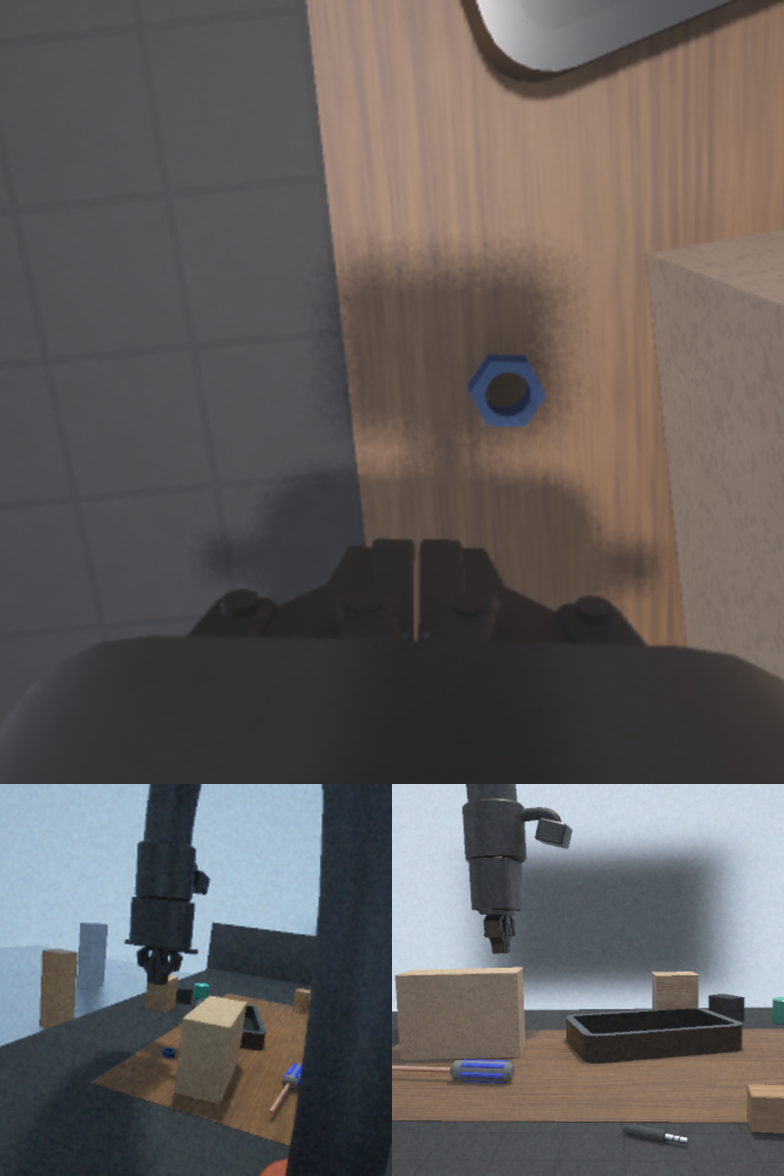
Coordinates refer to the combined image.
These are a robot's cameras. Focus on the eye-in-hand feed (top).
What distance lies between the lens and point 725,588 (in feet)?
0.625

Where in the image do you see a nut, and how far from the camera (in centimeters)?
(511, 412), 21.4 centimeters

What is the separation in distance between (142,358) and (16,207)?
0.151ft

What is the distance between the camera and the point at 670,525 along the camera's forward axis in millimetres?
227

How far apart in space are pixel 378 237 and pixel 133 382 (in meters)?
0.072

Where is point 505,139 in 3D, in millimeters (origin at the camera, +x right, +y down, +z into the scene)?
(26, -59, 203)

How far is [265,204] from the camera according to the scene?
0.685 ft

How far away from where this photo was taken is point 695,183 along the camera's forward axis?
0.205m

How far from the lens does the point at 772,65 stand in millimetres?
198

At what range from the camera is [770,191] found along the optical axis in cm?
20.5

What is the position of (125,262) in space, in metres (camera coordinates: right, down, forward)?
(-0.065, -0.031, 0.213)

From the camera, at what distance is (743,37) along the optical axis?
197mm

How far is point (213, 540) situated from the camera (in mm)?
231
